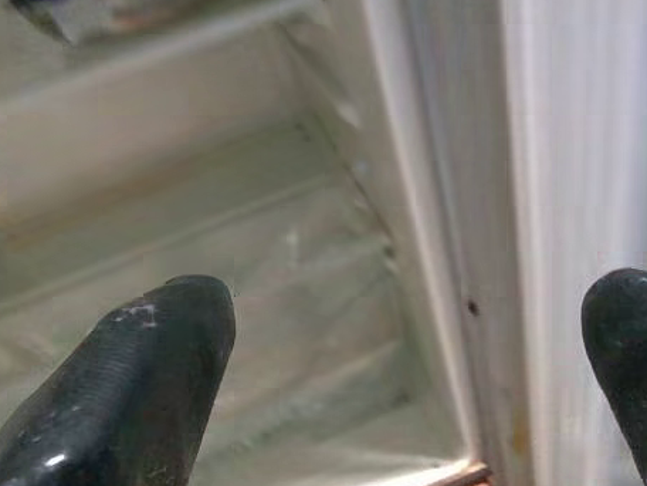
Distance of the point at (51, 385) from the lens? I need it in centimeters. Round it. The point at (51, 385) has a depth from the camera of 7 cm.
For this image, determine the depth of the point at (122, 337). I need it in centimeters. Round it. Looking through the camera, the point at (122, 337) is about 7 cm away.
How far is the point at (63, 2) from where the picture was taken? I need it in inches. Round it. The point at (63, 2) sits 13 in from the camera.
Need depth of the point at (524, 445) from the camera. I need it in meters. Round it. Measured from the camera, the point at (524, 445) is 0.39 m away.
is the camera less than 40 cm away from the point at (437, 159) Yes.
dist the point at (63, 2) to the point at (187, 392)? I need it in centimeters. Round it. The actual distance between the point at (63, 2) and the point at (187, 392) is close to 31 cm.
